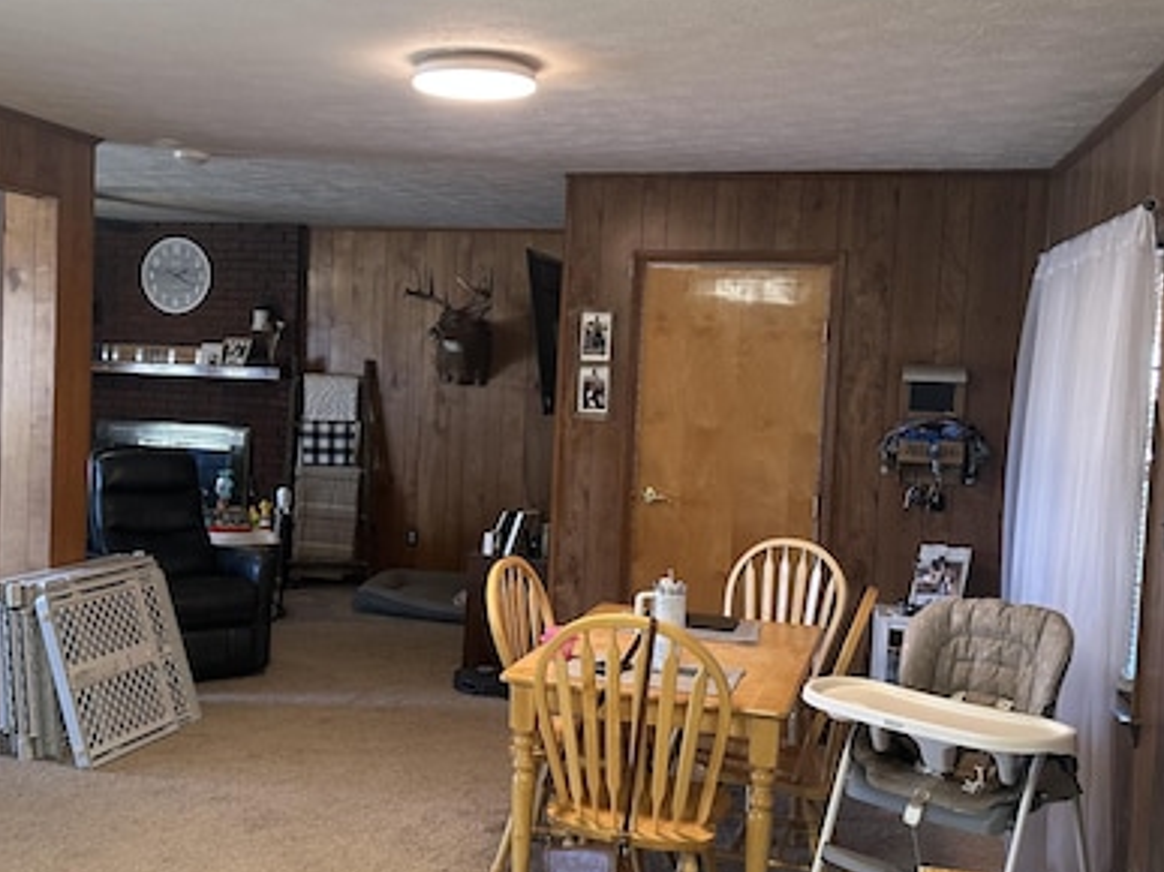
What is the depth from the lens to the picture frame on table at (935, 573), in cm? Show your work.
Opposite edges: (927, 542), (926, 605)
True size across the line of sight ≈ 25.7 cm
Apparent size = √((927 - 926)² + (605 - 542)²) = 63 px
Focal length ≈ 1370 px
Distance from the camera = focal length · true size / apparent size = 1370 · 25.7 / 63 = 558.9 cm
